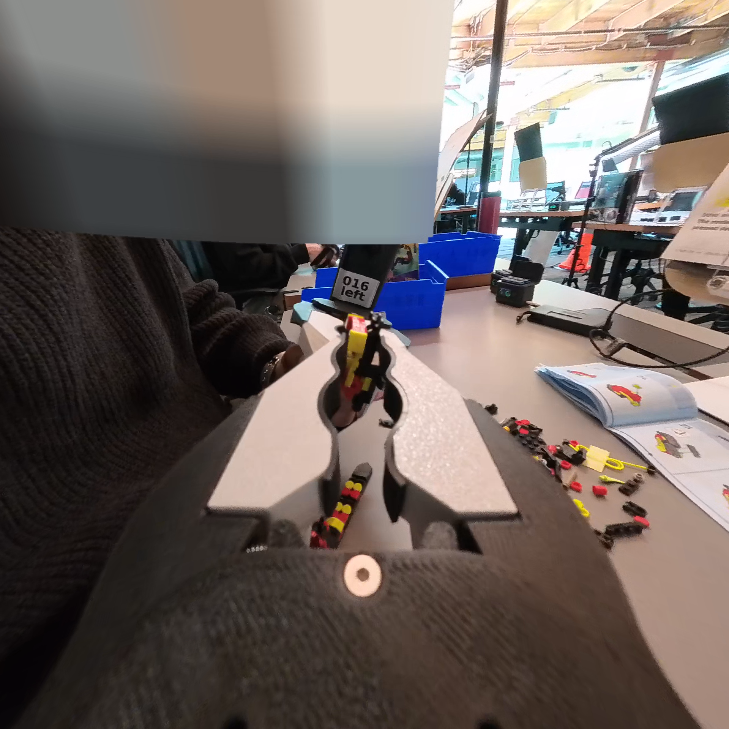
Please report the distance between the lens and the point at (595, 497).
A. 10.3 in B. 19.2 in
A
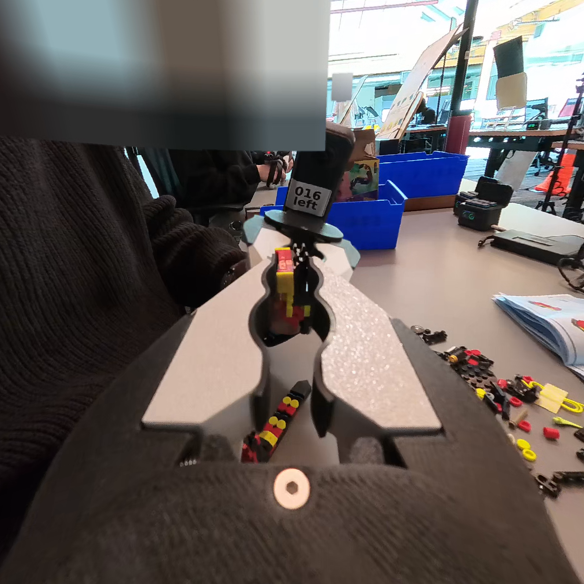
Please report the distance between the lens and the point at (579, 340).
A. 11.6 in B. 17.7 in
A
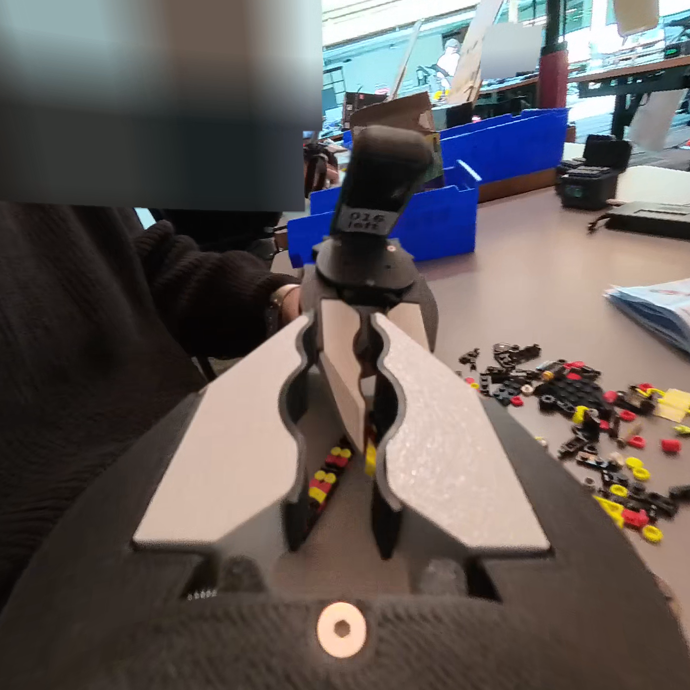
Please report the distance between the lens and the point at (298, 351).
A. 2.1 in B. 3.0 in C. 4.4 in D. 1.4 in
C
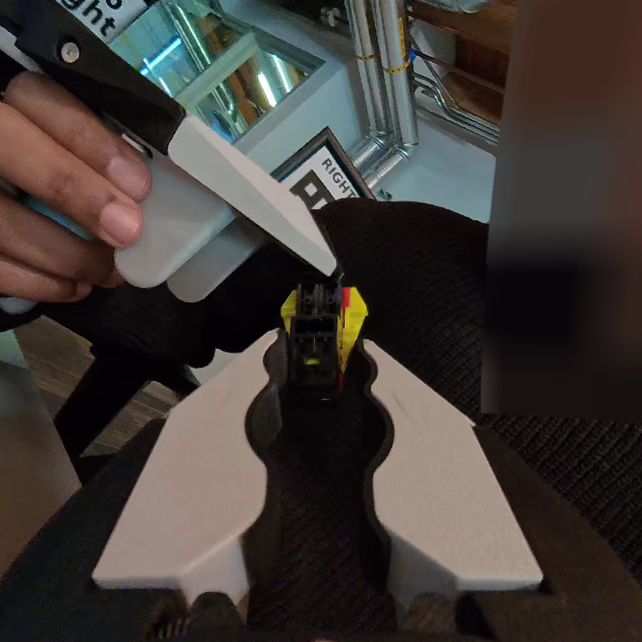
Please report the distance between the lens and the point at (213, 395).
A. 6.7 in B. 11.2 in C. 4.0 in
C
